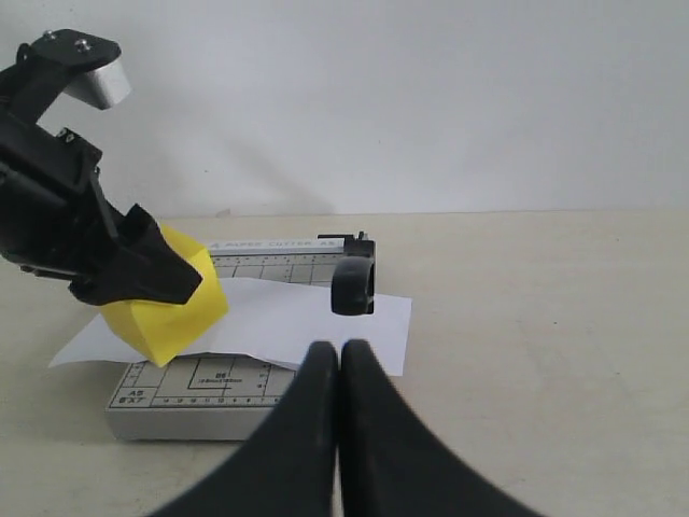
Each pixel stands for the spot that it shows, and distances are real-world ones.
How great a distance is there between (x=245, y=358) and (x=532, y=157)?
0.425m

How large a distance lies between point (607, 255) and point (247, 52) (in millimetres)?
464

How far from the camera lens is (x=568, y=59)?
0.587m

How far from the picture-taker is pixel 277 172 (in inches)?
27.19

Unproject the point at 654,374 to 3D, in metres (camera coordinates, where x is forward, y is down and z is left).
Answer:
(0.441, 0.119, -0.259)

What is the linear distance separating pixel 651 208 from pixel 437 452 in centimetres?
71.1

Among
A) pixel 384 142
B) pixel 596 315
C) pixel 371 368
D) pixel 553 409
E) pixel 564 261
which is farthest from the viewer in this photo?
pixel 384 142

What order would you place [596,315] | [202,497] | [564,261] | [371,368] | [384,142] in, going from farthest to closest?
[384,142], [564,261], [596,315], [371,368], [202,497]

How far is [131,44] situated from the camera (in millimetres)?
619

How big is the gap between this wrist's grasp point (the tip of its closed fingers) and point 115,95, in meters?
0.228

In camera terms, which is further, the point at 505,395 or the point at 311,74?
the point at 311,74

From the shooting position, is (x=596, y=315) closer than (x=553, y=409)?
No

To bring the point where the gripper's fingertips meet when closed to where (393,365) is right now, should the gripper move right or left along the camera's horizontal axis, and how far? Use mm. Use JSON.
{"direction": "right", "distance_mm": 42}

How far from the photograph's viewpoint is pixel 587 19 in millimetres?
563

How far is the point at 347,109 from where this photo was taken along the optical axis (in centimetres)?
63.7

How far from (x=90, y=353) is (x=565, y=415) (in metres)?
0.384

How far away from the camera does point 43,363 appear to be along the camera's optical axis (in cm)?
49.2

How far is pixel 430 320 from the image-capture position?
514 mm

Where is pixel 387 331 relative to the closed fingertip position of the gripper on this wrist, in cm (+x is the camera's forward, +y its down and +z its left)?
(33.0, 5.3, -4.1)

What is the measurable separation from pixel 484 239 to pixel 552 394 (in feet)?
0.788

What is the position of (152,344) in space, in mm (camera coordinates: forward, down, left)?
(353, 76, 123)

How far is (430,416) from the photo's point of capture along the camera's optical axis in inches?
16.39

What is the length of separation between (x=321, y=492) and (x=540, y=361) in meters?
0.441

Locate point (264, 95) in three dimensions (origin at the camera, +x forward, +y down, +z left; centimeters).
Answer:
(63.7, -15.9, 8.9)

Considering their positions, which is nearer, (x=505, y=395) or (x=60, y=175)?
(x=60, y=175)

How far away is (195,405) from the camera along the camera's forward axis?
39.1cm

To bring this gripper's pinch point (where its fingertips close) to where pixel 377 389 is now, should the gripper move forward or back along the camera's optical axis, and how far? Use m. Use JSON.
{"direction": "back", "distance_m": 0.027}
